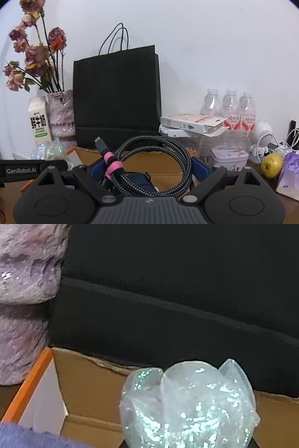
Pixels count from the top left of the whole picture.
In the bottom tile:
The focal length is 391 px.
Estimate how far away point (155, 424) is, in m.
0.121
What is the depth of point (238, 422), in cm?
12.6
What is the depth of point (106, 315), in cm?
33.5
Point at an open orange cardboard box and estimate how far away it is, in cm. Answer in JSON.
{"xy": [35, 381], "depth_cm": 27.1}
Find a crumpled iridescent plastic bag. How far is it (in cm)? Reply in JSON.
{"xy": [187, 422], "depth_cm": 12.2}
